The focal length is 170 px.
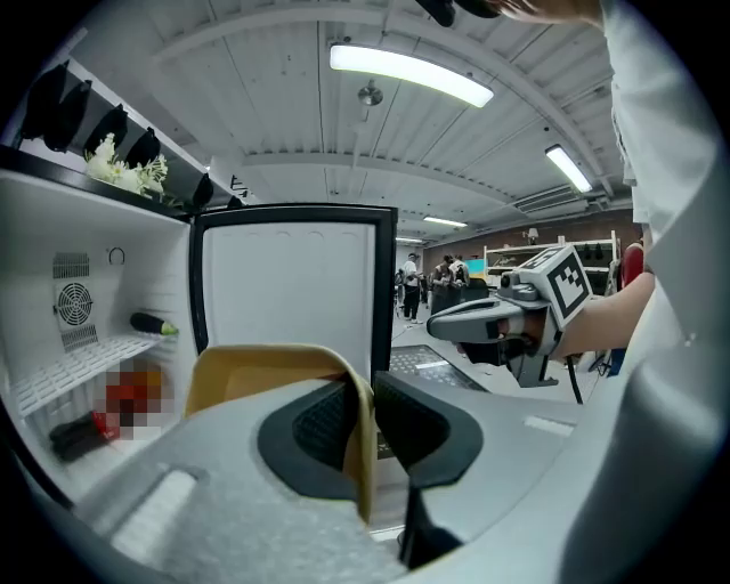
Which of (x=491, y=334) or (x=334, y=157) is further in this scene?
(x=334, y=157)

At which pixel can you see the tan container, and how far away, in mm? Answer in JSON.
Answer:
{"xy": [257, 373], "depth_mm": 116}

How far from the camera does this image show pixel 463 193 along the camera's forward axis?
3.124 metres

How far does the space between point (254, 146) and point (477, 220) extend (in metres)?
5.506

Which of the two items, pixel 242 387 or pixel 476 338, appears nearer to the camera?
pixel 242 387

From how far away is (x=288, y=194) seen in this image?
362.3 cm

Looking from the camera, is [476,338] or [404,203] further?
[404,203]

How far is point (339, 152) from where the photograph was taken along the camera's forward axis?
225.2 cm

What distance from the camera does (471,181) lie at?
2702 millimetres

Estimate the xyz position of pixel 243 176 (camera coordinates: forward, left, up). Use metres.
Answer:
(2.302, 2.108, 1.971)

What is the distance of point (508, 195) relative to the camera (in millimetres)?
2863

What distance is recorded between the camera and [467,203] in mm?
3554

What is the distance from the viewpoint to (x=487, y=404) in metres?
0.049

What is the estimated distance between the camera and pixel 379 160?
241.3 centimetres

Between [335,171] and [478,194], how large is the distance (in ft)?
9.177

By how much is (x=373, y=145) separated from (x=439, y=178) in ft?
4.308

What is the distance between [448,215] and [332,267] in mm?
5200

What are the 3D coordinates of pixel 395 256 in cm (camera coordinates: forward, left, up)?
(31.8, -5.7, 6.3)
